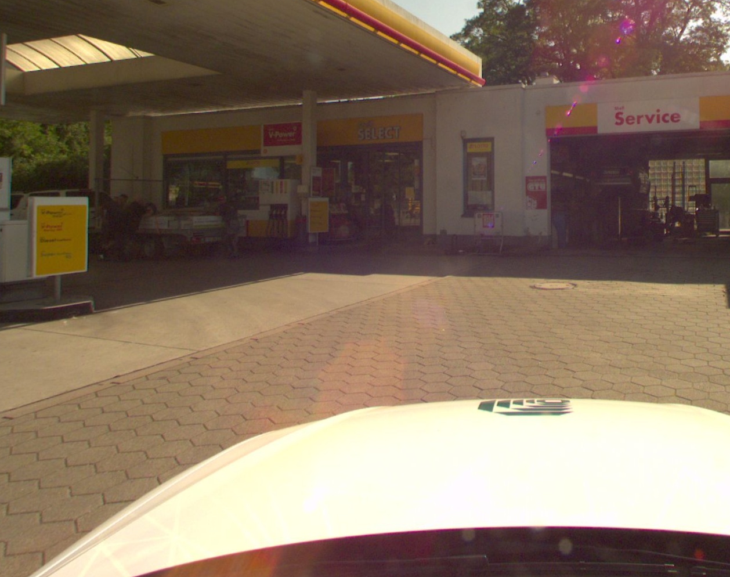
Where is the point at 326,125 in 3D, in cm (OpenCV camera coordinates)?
(-113, -509, 1818)

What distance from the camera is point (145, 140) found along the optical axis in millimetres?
22389

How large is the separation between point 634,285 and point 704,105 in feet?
22.2

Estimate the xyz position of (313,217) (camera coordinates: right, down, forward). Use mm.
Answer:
(-1335, -2040, 17161)

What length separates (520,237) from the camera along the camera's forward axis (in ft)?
48.7

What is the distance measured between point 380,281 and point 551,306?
3.91m

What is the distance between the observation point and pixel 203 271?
1321 cm

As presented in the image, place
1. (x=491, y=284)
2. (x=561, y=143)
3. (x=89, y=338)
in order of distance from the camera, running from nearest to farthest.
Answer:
(x=89, y=338) < (x=491, y=284) < (x=561, y=143)

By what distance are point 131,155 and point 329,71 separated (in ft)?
36.1

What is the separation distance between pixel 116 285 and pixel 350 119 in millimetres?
8706

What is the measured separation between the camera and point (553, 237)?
49.6 feet

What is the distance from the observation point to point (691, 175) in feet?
64.8

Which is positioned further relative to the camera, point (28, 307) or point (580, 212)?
point (580, 212)

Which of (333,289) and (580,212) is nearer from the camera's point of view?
(333,289)

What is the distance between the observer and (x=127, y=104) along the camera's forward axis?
67.1 feet

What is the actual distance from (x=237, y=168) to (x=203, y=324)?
13764 mm

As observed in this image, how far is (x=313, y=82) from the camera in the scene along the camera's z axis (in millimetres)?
15659

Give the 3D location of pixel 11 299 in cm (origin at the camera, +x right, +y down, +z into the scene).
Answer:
(-437, 1, 894)

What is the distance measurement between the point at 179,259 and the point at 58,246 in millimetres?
7809

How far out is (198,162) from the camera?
21.5 meters

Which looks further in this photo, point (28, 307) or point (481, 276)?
point (481, 276)

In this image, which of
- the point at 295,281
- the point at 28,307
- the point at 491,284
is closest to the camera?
the point at 28,307

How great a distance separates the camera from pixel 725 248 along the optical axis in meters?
13.4
